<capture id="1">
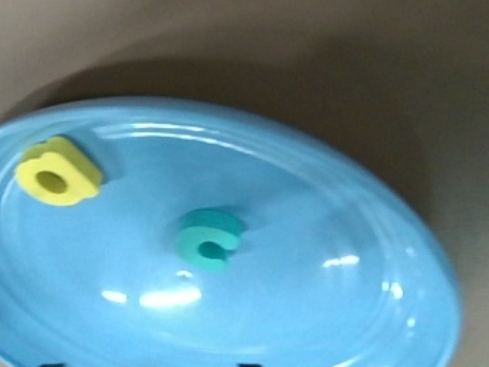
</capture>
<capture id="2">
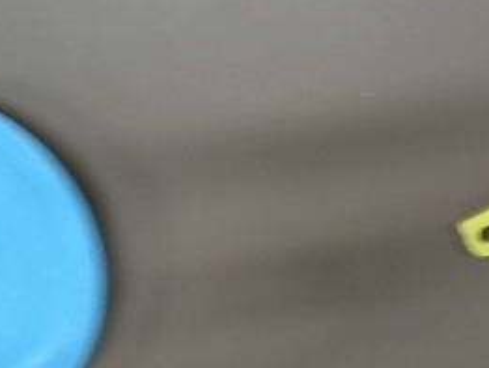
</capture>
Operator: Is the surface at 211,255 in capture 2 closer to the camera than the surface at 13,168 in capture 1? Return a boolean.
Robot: False
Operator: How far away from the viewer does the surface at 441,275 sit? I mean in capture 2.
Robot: Approx. 39.7 cm
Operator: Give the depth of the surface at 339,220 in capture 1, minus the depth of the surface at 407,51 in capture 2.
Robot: -17.7 cm
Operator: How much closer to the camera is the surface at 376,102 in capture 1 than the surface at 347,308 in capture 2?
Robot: 24.0 cm
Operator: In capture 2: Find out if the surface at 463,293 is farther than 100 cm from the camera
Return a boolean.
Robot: False
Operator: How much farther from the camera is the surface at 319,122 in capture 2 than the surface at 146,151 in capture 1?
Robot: 20.1 cm
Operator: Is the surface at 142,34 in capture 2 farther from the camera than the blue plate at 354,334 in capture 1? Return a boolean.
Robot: True
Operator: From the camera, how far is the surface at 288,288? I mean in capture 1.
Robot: Approx. 21.9 cm
